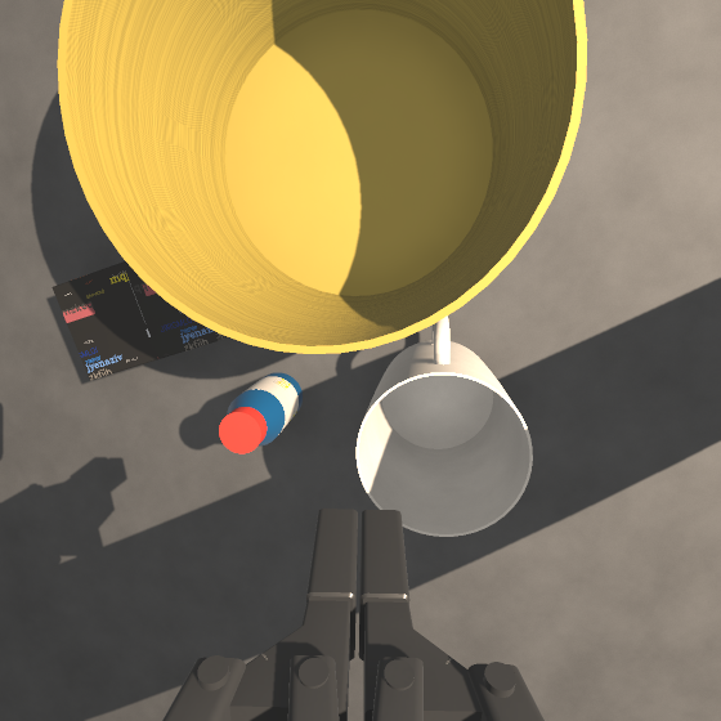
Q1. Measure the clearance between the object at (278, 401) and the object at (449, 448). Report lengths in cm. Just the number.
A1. 7

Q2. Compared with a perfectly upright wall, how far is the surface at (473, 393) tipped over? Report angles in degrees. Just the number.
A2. 90

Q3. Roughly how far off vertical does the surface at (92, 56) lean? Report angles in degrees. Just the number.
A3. 1

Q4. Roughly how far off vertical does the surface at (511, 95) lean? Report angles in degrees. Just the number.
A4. 6

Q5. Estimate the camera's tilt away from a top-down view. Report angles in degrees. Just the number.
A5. 13

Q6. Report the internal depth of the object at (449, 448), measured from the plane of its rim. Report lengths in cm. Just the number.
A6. 13

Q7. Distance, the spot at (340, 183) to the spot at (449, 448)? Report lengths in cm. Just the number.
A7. 23

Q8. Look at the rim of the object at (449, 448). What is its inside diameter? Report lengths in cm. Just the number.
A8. 10

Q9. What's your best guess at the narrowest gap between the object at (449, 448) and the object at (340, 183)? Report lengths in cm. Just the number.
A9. 1

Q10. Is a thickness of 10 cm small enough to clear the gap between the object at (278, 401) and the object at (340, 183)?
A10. No

